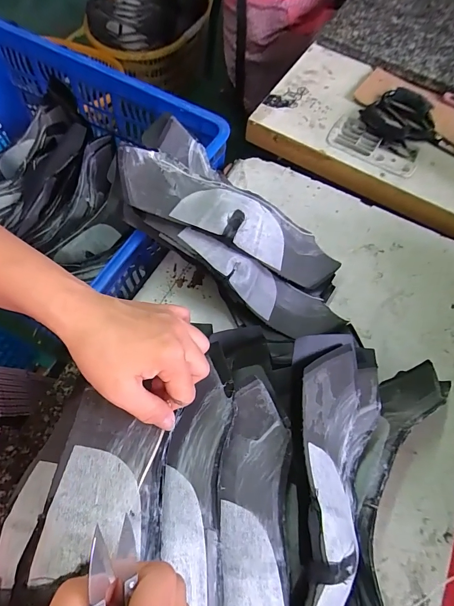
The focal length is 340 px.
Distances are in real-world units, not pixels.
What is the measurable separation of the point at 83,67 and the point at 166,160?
361 mm

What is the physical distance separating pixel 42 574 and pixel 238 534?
0.412 feet

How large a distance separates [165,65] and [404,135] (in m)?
1.341

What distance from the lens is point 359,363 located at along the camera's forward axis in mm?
324

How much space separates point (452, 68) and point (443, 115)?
9.8cm

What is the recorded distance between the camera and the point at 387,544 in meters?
0.363

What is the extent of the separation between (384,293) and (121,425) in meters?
0.410

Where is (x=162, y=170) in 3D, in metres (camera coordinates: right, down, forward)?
(-0.081, -0.163, 0.443)

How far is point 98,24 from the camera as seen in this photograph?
5.229 ft

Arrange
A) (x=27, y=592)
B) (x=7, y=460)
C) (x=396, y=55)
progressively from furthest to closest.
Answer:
1. (x=396, y=55)
2. (x=7, y=460)
3. (x=27, y=592)

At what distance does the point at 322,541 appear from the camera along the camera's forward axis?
226 millimetres

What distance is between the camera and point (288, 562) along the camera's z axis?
0.234 m

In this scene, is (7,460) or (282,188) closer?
(7,460)

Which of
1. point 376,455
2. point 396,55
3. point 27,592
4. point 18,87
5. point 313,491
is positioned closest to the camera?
point 27,592

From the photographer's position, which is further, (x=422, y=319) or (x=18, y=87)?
(x=18, y=87)

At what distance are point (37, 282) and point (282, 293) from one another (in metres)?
0.312

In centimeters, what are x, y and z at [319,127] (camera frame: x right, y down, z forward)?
(15.2, -28.8, 60.2)

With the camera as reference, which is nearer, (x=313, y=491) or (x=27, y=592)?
(x=27, y=592)

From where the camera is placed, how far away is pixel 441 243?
0.546 metres

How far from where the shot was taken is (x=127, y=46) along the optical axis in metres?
1.600

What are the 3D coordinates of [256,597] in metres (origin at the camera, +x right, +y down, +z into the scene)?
(0.020, 0.200, 0.218)

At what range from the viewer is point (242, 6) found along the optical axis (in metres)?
0.900

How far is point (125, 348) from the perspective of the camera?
0.706 ft
